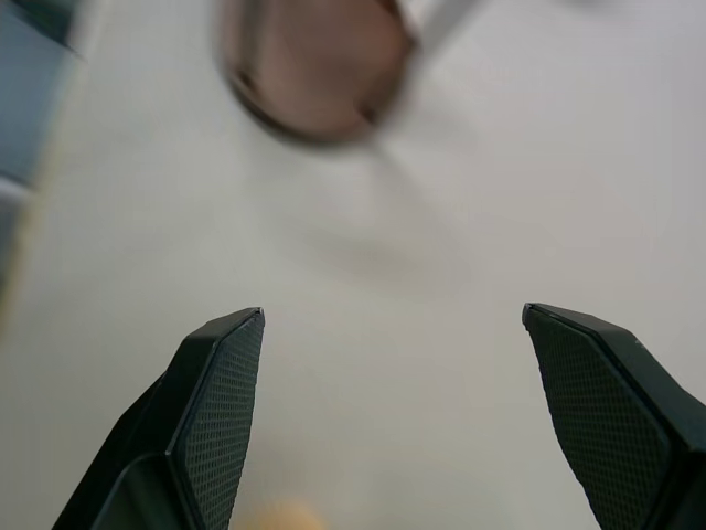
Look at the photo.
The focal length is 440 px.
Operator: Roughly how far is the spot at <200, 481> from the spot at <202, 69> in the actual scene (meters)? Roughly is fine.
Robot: 0.20
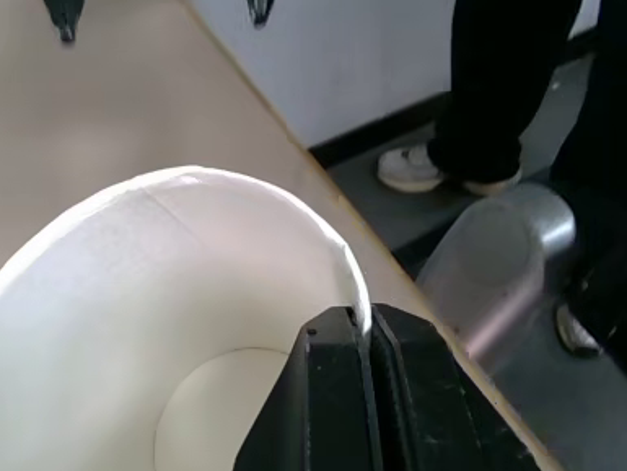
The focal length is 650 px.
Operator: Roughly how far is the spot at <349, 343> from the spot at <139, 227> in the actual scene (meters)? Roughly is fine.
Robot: 0.05
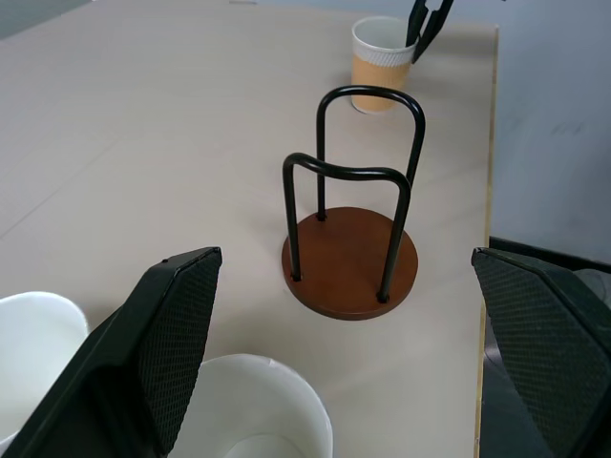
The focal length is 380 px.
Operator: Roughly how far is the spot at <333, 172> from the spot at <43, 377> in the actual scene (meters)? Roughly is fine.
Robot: 0.20
